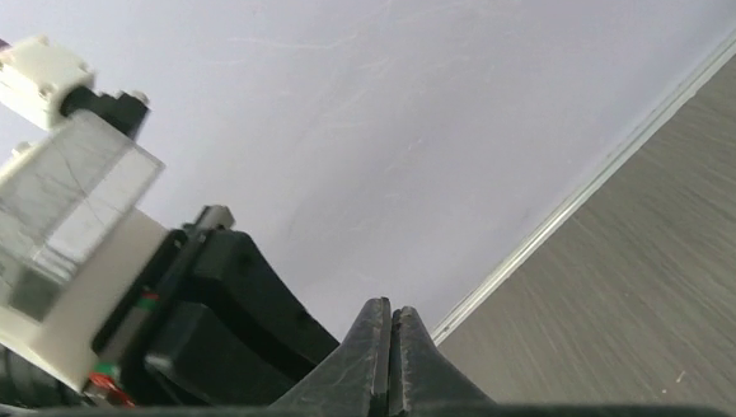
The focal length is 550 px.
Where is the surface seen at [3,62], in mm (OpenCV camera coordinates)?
(-97, -38, 155)

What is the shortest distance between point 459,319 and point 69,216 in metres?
0.604

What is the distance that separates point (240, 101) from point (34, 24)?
0.197 meters

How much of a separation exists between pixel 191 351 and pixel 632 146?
1.930ft

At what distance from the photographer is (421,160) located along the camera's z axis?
0.669 m

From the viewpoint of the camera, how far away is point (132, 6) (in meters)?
0.555

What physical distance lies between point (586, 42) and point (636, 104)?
11.1cm

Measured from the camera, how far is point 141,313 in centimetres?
16.6

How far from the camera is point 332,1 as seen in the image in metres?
0.576

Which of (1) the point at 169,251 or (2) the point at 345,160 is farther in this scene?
(2) the point at 345,160

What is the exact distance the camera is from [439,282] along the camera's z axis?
29.80 inches

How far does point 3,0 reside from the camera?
53.7 centimetres

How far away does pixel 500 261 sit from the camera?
70.4 cm

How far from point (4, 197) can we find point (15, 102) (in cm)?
4.5

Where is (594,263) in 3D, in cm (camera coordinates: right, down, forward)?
(23.7, 5.8, 55.8)

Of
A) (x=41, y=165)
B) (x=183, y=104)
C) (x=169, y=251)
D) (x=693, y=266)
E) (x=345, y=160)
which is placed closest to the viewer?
(x=41, y=165)

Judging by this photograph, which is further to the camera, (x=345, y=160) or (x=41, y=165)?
(x=345, y=160)

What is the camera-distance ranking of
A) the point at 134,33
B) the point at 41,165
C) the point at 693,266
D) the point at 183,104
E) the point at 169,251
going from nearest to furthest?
the point at 41,165 → the point at 169,251 → the point at 693,266 → the point at 134,33 → the point at 183,104

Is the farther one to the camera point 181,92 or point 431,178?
point 431,178

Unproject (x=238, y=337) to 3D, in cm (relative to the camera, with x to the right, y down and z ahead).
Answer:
(-4.3, 4.3, 18.4)

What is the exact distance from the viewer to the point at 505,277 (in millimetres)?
658

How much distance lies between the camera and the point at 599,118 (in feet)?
2.208

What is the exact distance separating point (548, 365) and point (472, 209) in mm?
241
